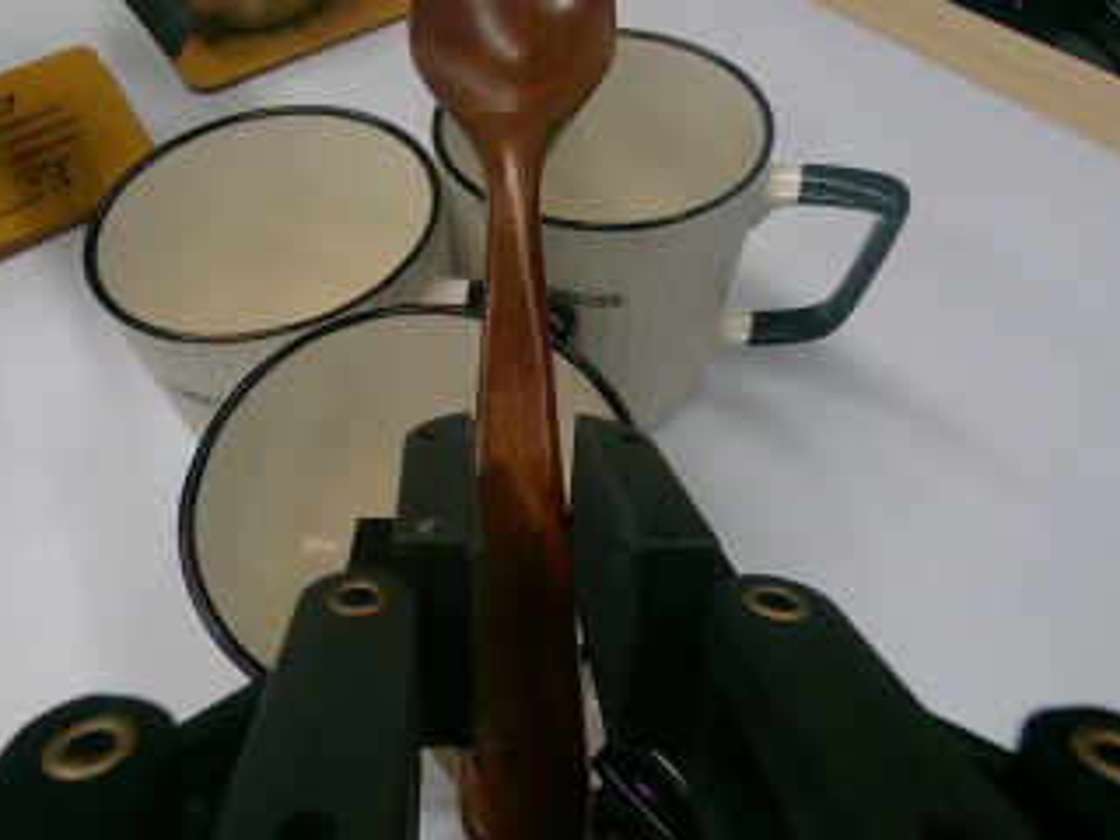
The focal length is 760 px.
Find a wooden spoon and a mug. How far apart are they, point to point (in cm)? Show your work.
Wooden spoon: pixel (512, 57), depth ≈ 13.5 cm
Mug: pixel (271, 229), depth ≈ 23.4 cm
Offset in the image plane ≈ 6.6 cm
Depth offset = 23.4 − 13.5 = 9.9 cm
Distance = √(offset in the image plane² + depth offset²) = √(6.6² + 9.9²) = 11.9 cm
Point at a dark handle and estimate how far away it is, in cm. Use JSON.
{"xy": [841, 187], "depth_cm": 19.1}
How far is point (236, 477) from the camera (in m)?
0.155
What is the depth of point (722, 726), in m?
0.065
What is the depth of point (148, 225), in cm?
20.5
